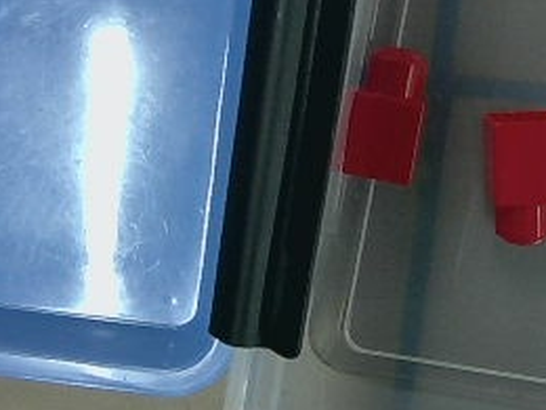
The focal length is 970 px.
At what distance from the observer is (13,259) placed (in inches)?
18.62

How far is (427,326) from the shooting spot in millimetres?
469

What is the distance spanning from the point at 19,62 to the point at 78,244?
90 millimetres

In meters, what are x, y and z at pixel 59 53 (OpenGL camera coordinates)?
(-0.098, 0.070, -0.449)

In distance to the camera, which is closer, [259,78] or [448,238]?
[259,78]

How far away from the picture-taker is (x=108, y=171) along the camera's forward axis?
46.1 cm

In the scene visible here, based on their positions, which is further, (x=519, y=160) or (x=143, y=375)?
(x=143, y=375)

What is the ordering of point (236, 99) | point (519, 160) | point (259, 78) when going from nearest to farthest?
point (259, 78)
point (519, 160)
point (236, 99)

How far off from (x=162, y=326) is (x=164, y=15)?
0.490 ft

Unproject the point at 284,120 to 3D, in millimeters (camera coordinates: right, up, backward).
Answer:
(3, 23, -270)

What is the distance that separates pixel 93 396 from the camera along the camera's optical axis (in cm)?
48.9

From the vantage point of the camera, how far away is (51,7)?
17.51 inches

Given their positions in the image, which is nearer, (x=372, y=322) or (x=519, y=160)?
(x=519, y=160)

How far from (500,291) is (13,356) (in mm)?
231

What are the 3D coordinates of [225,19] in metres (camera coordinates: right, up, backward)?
(-0.022, 0.084, -0.442)

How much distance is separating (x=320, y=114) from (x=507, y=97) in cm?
20.2

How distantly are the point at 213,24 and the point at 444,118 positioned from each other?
0.115 metres

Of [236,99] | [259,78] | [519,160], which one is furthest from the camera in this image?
[236,99]

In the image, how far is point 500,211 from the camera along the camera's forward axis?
16.72 inches

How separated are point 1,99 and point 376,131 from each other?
17.7 centimetres

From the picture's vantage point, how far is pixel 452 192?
0.455 metres

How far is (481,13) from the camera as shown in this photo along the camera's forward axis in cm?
43.6

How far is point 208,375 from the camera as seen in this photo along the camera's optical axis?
1.498ft
